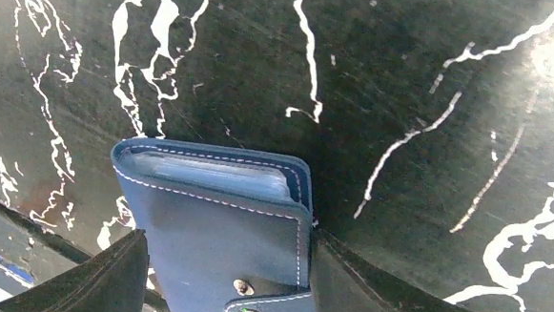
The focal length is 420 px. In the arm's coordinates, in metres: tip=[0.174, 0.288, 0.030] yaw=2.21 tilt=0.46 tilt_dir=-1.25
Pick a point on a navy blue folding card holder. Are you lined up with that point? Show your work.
Navy blue folding card holder: pixel (218, 197)
Where the gripper would land: (227, 235)
Gap right in the image ~ -0.001 m
Gap up in the image ~ 0.020 m
Image right, in the arm's axes = (cos(yaw), sin(yaw)) = (cos(2.21), sin(2.21)) = (-0.597, 0.803)
Image up, in the arm's axes = (-sin(yaw), cos(yaw)) = (-0.803, -0.597)
Move = gap right * image right + gap up * image up = -0.001 * (-0.597, 0.803) + 0.020 * (-0.803, -0.597) = (-0.015, -0.013) m
Goal = tip + move = (0.174, 0.288) + (-0.015, -0.013) = (0.159, 0.275) m
Distance to move = sqrt((-0.015)**2 + (-0.013)**2) = 0.01985 m
Lined up (within 0.02 m)? 0.01985 < 0.02, so yes
